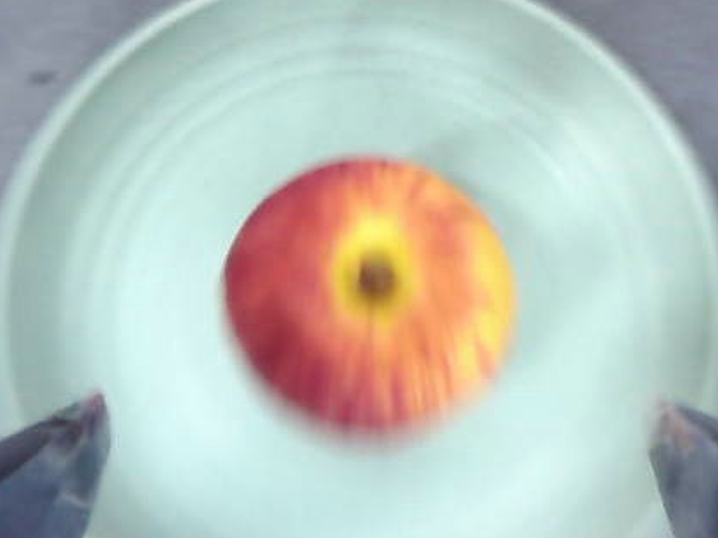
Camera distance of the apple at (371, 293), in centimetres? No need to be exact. 17 centimetres or so.
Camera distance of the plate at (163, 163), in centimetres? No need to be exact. 24 centimetres or so.
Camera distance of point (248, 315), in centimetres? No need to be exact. 17 centimetres or so.
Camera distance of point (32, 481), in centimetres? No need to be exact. 9 centimetres or so.
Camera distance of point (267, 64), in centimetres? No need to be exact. 24 centimetres or so.
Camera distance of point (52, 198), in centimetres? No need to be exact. 24 centimetres or so.
